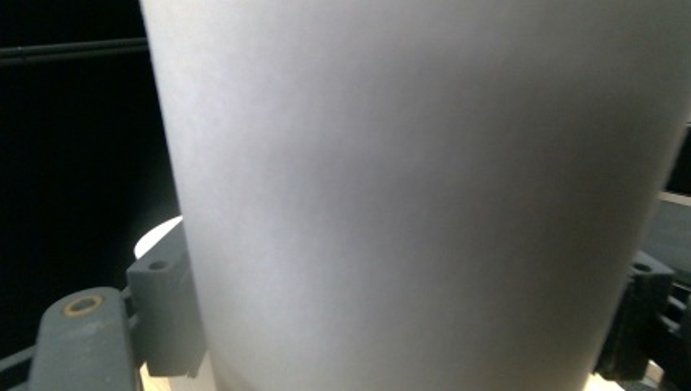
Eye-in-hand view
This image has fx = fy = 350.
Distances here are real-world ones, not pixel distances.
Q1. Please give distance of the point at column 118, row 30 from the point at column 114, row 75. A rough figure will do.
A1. About 136 mm.

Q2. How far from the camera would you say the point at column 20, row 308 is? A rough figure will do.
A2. That's 950 mm.

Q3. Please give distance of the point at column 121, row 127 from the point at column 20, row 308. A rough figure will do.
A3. They're about 565 mm apart.

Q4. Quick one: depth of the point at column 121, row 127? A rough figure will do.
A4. 1086 mm, roughly.

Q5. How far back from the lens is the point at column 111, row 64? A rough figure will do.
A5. It's 1051 mm away.

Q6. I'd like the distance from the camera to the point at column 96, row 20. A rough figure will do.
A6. I'd say 1013 mm.

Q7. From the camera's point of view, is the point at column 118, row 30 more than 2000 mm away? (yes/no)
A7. No.

